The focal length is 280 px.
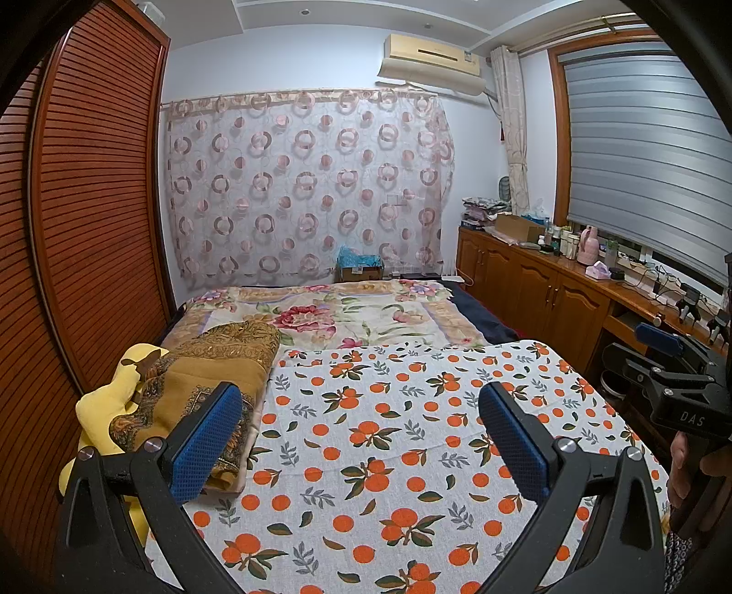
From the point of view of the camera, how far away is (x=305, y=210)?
195.0 cm

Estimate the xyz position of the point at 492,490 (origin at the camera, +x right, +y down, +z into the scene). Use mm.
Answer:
(153, 208, 246)

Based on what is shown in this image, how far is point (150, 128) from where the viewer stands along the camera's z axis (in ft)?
2.506

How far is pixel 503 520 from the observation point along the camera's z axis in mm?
206

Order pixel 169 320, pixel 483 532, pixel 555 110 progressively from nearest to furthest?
1. pixel 483 532
2. pixel 169 320
3. pixel 555 110

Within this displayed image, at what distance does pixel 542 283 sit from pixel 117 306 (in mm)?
2009

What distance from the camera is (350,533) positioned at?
21.0cm

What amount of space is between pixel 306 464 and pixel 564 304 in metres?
1.504

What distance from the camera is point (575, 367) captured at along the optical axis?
1.132 meters

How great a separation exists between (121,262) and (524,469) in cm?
113.7

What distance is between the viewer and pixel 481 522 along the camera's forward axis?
0.681ft

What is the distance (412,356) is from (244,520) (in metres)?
0.372

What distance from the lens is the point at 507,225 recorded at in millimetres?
1692

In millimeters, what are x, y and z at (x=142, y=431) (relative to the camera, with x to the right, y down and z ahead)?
(-253, 145, 235)

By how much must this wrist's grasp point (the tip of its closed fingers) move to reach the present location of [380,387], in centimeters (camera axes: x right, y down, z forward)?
(3.4, 8.7, 28.6)

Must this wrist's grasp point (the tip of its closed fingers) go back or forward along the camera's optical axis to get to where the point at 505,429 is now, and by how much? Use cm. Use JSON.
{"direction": "back", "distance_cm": 4.9}

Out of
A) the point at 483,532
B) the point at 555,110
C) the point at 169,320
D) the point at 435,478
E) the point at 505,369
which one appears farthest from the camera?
the point at 555,110

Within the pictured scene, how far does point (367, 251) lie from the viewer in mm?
2153

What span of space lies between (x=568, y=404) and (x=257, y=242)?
2047 millimetres

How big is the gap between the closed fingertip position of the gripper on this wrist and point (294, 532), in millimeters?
211

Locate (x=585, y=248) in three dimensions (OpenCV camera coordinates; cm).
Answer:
(132.1, -34.0, 122.3)

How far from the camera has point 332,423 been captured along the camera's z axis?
350 mm

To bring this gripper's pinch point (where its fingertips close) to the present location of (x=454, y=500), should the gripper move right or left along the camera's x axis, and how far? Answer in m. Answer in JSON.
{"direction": "right", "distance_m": 0.103}

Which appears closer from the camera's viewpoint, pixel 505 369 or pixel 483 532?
pixel 483 532

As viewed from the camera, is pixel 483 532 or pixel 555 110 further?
pixel 555 110

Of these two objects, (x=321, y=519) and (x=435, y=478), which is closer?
(x=321, y=519)

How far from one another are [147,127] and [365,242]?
1690mm
